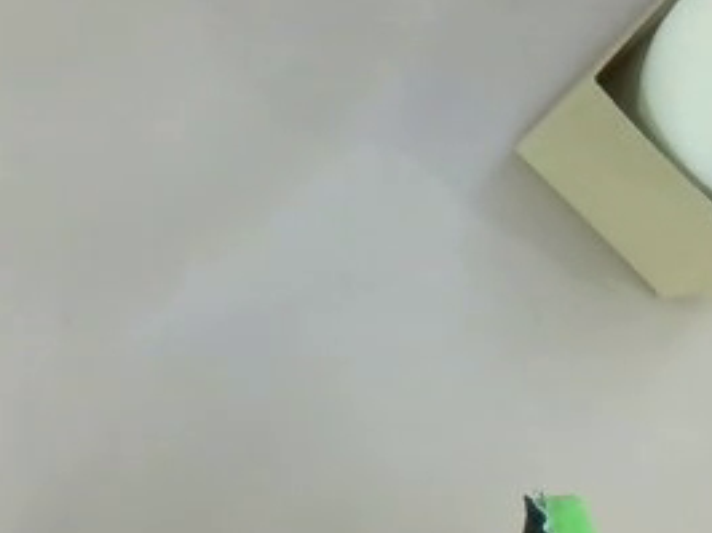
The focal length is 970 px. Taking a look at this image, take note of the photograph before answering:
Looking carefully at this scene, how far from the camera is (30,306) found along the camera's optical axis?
342mm

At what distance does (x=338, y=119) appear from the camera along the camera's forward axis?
0.361 meters

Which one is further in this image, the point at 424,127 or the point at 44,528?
the point at 424,127

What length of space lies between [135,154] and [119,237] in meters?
0.032

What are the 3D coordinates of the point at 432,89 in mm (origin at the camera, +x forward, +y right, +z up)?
(366, 30, 67)

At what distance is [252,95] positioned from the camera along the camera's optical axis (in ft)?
1.178

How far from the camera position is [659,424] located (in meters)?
0.362

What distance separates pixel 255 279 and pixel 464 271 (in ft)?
0.254

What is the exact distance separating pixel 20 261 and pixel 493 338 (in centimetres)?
17.8

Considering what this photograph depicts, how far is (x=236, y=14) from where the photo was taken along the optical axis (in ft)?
1.186

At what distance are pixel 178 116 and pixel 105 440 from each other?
0.123 metres

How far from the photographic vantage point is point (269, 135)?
35.8 cm

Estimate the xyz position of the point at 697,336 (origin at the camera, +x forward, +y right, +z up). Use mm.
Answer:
(368, 135, -27)

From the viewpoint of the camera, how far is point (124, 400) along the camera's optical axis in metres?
0.342

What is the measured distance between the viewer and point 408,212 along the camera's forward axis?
36.0 cm

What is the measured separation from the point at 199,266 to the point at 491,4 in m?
0.153

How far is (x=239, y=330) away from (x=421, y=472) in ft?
0.278

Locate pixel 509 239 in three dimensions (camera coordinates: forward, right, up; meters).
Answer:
(0.363, 0.058, 0.010)

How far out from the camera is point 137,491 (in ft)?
1.113
